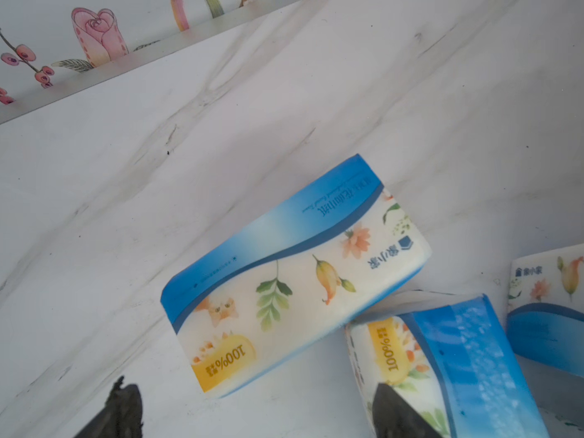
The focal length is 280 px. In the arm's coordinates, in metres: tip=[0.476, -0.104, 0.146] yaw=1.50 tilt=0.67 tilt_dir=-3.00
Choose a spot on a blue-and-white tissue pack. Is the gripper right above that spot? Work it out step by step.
Blue-and-white tissue pack: pixel (429, 345)
Where the gripper would land: (273, 369)
Offset right in the image ≈ 0.073 m
Offset up in the image ≈ 0.011 m
Image right, in the arm's axes = (cos(yaw), sin(yaw)) = (cos(1.50), sin(1.50)) = (0.071, 0.997)
Image up, in the arm's axes = (-sin(yaw), cos(yaw)) = (-0.997, 0.071)
Move = offset right × image right + offset up × image up = 0.073 × (0.071, 0.997) + 0.011 × (-0.997, 0.071) = (-0.006, 0.074) m
Target = tip + move = (0.476, -0.104) + (-0.006, 0.074) = (0.470, -0.030) m
Length of the move = √((-0.006)² + 0.074²) = 0.074 m
Lined up (within 0.02 m)? 0.074 ≥ 0.02, so no
